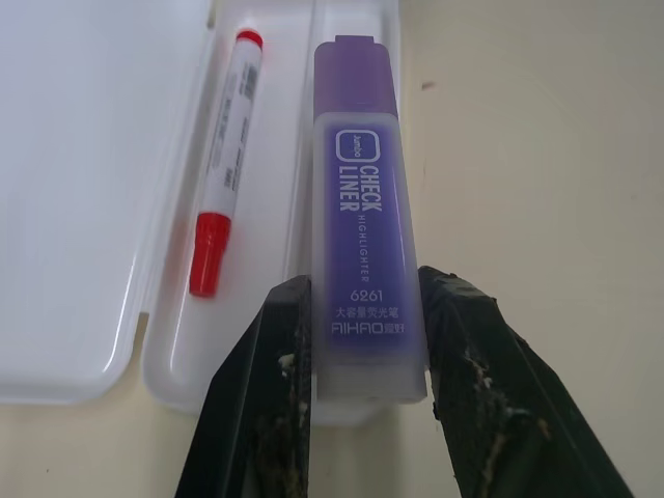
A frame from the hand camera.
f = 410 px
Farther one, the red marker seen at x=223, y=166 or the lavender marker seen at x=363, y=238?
red marker
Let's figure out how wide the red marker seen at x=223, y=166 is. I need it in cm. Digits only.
1.3
